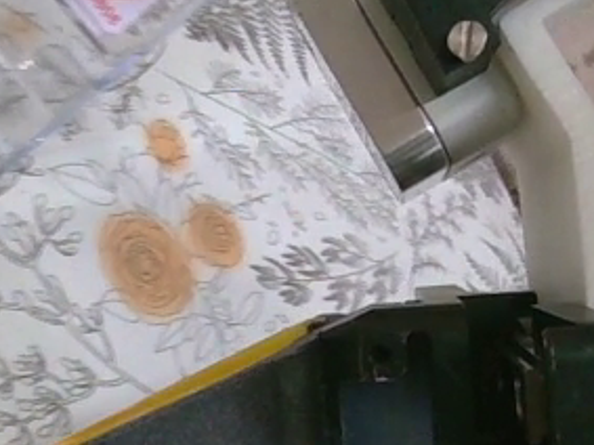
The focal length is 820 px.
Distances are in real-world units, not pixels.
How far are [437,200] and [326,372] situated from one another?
0.37 m

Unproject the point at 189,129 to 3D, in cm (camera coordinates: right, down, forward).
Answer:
(-4.3, -3.6, 32.3)

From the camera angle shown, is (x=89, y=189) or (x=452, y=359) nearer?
(x=452, y=359)

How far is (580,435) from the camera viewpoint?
0.306 ft

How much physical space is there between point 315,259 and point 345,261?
2.3 centimetres

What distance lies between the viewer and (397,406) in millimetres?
115

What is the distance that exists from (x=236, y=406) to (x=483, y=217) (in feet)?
1.38

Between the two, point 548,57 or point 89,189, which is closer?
point 548,57

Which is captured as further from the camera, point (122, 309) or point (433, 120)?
point (122, 309)

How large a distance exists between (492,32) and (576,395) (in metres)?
0.06

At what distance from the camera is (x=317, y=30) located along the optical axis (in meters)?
0.13

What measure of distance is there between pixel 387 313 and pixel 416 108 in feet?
0.11

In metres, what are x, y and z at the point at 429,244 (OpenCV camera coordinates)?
(0.068, 0.012, 0.439)

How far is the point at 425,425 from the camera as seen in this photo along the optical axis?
0.11 m

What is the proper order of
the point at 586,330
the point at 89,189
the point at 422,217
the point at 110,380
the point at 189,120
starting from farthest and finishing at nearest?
the point at 422,217, the point at 189,120, the point at 89,189, the point at 110,380, the point at 586,330

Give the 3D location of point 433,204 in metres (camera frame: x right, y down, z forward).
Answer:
(0.074, -0.009, 0.465)

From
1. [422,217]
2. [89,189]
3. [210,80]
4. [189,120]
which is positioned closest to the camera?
[89,189]

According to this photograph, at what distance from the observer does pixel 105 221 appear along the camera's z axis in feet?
0.87

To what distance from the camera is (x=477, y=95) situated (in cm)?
12.6

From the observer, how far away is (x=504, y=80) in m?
0.13

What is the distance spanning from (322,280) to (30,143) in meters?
0.15

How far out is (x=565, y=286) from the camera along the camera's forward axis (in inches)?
4.88

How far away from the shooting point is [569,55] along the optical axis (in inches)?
22.61
